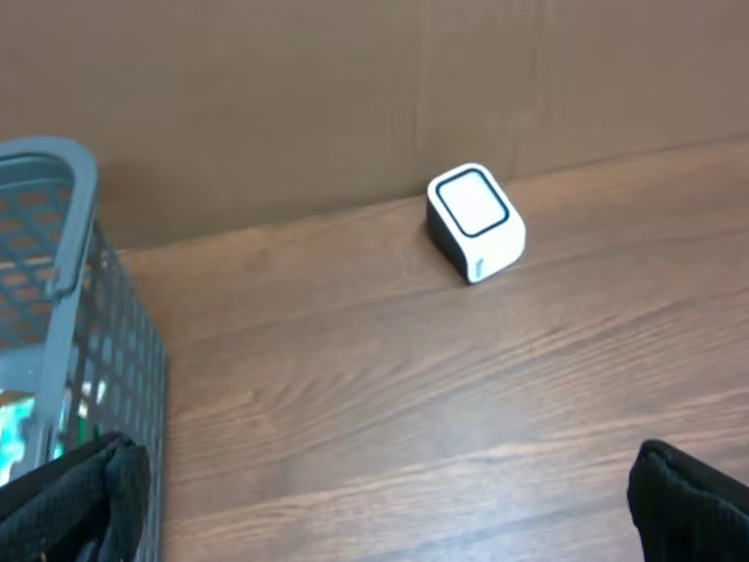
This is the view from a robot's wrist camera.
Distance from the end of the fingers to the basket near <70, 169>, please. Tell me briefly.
Distance is 40cm.

